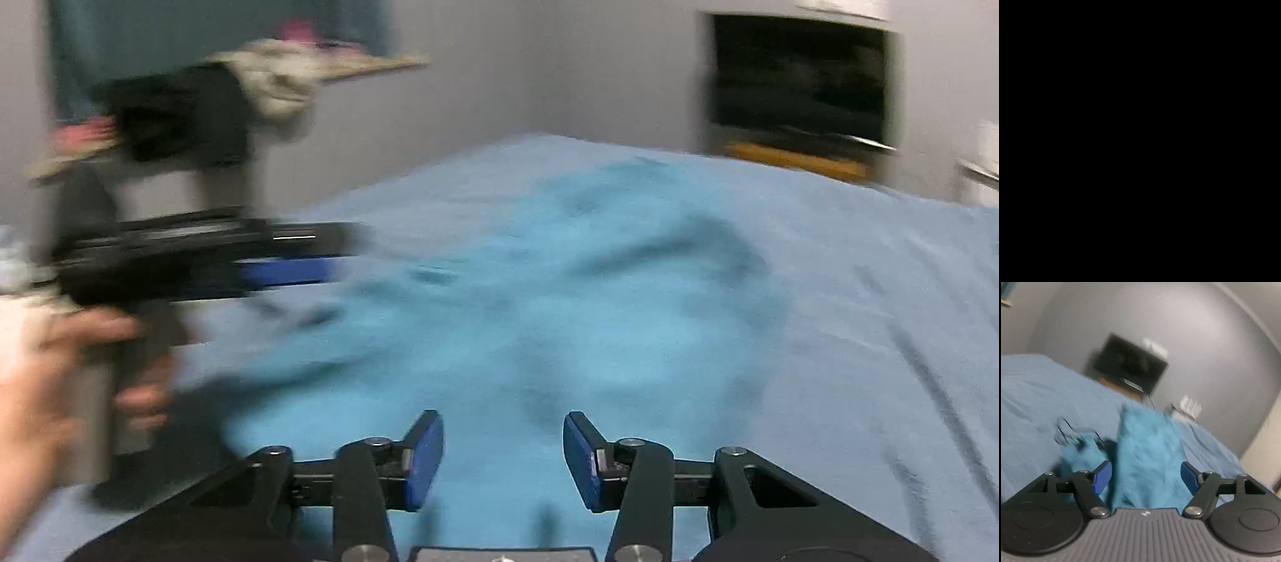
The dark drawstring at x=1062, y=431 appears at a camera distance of 37 centimeters.
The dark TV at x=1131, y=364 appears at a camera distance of 182 centimeters.
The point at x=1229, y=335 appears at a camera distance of 188 centimeters.
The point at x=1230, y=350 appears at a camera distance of 195 centimeters.
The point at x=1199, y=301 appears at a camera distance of 170 centimeters.
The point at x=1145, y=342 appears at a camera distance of 188 centimeters.
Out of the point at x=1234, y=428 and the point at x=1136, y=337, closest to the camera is the point at x=1136, y=337.
